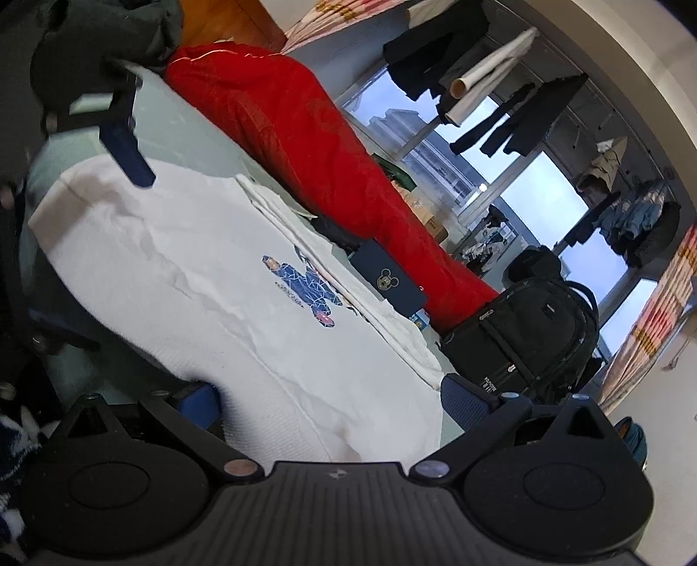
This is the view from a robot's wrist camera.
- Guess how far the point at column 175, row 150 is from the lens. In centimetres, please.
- 36.5 cm
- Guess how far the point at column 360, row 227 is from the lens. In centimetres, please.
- 88.1 cm
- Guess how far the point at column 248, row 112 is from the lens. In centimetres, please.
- 78.8 cm
